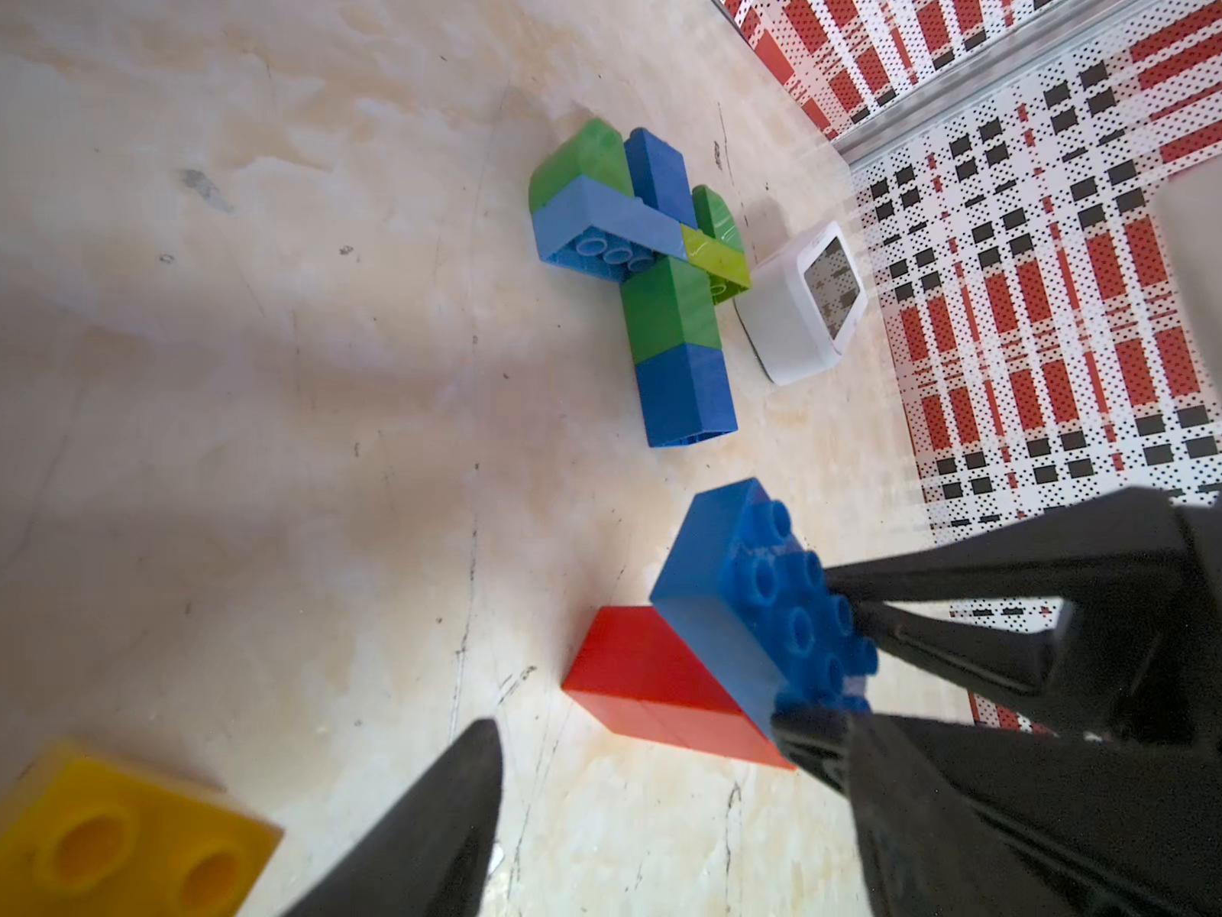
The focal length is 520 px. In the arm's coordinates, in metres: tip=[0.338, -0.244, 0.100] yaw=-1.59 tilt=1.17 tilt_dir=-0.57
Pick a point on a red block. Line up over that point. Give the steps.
Red block: pixel (639, 679)
Where the gripper would land: (434, 732)
Offset right in the image: about 0.047 m
Offset up in the image: about 0.014 m
Image right, in the arm's axes = (cos(yaw), sin(yaw)) = (cos(-1.59), sin(-1.59)) = (-0.019, -1.000)
Image up, in the arm's axes = (-sin(yaw), cos(yaw)) = (1.000, -0.019)
Move = offset right * image right + offset up * image up = 0.047 * (-0.019, -1.000) + 0.014 * (1.000, -0.019) = (0.013, -0.047) m
Target = tip + move = (0.338, -0.244) + (0.013, -0.047) = (0.351, -0.291) m
Distance to move = sqrt(0.013^2 + (-0.047)^2) = 0.049 m
Lined up before moving (within 0.02 m)? 0.049 >= 0.02, so no
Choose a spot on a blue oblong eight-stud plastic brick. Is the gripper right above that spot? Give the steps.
Blue oblong eight-stud plastic brick: pixel (741, 597)
Where the gripper would land: (434, 732)
Offset right in the image: about 0.011 m
Offset up in the image: about 0.025 m
Image right, in the arm's axes = (cos(yaw), sin(yaw)) = (cos(-1.59), sin(-1.59)) = (-0.019, -1.000)
Image up, in the arm's axes = (-sin(yaw), cos(yaw)) = (1.000, -0.019)
Move = offset right * image right + offset up * image up = 0.011 * (-0.019, -1.000) + 0.025 * (1.000, -0.019) = (0.025, -0.011) m
Target = tip + move = (0.338, -0.244) + (0.025, -0.011) = (0.363, -0.255) m
Distance to move = sqrt(0.025^2 + (-0.011)^2) = 0.027 m
Lined up (within 0.02 m)? 0.027 >= 0.02, so no
